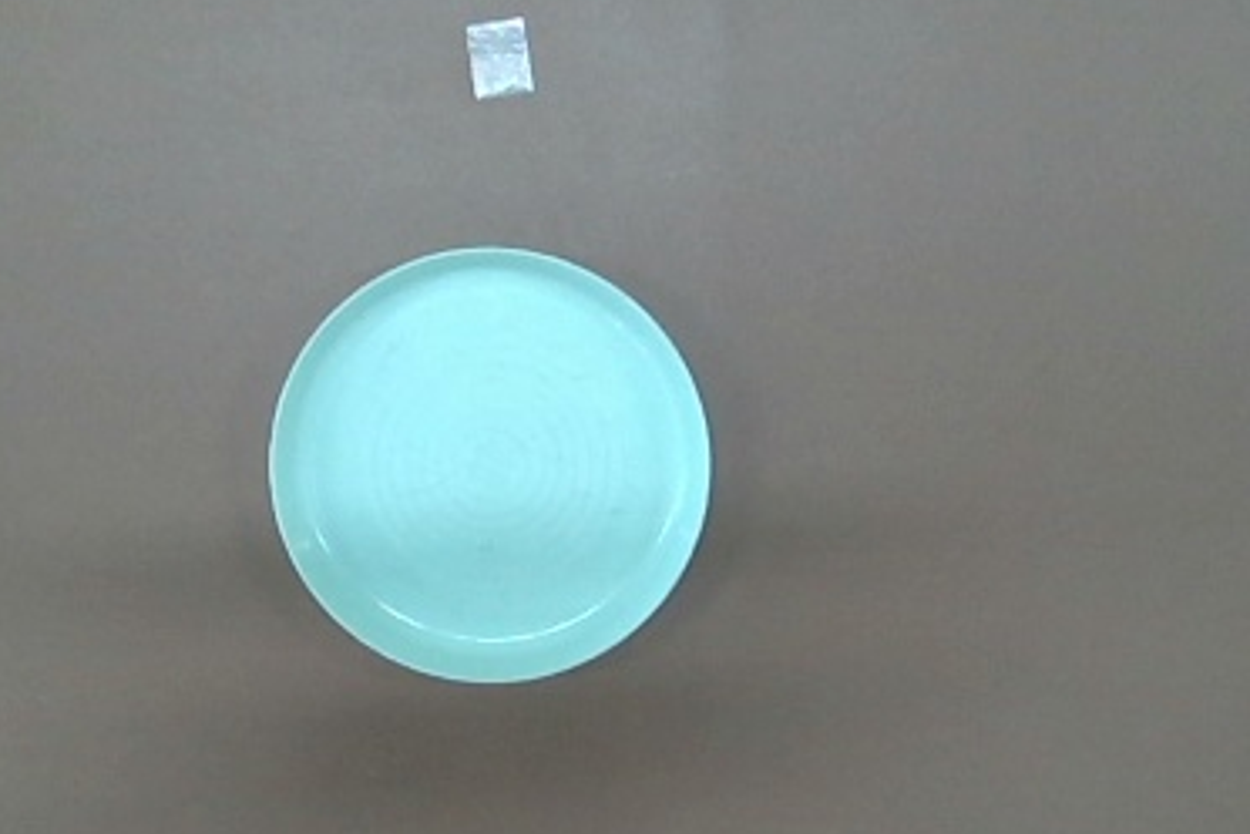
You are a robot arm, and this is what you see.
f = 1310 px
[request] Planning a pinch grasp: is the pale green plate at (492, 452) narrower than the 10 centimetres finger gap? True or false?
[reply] false
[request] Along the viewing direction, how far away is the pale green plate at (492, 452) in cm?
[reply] 56.1
